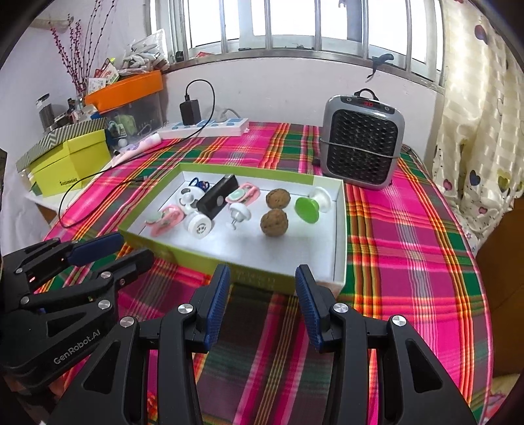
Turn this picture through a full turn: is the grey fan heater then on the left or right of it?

right

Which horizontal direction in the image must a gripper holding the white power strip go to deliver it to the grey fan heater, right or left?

right

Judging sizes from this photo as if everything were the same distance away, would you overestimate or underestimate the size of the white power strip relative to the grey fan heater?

underestimate

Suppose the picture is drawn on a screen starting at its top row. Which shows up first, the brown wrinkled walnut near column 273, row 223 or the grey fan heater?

the grey fan heater

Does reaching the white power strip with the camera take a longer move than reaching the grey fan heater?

yes

